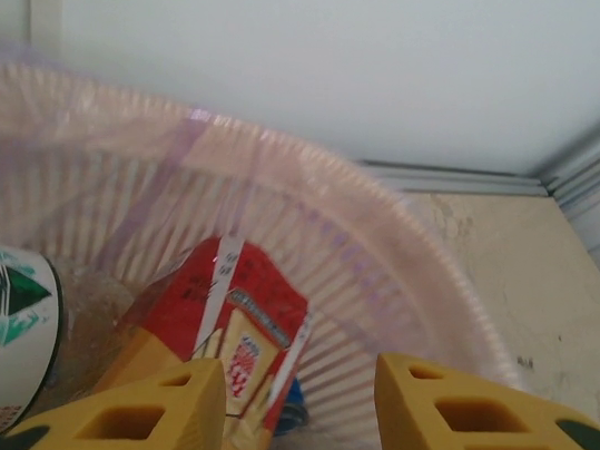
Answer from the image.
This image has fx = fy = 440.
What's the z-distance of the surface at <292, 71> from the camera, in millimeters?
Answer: 516 mm
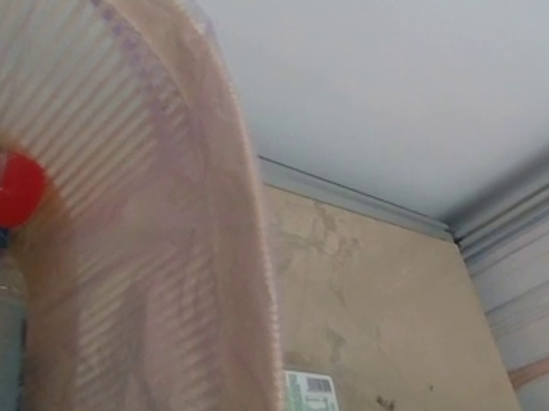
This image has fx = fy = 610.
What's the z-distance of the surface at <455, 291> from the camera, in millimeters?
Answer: 909 mm
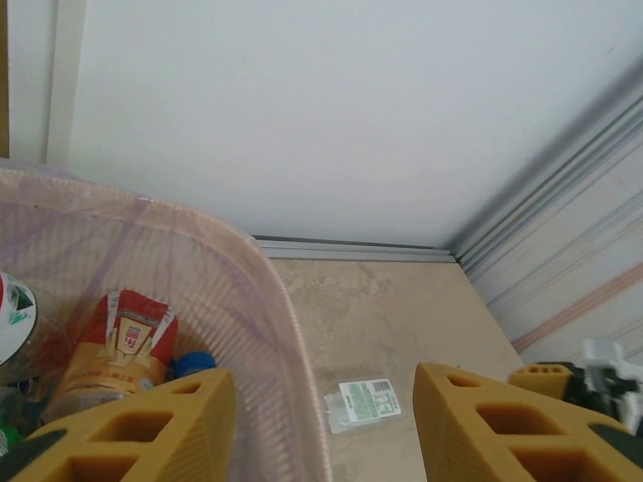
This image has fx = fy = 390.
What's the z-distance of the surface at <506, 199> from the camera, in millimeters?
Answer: 971 mm
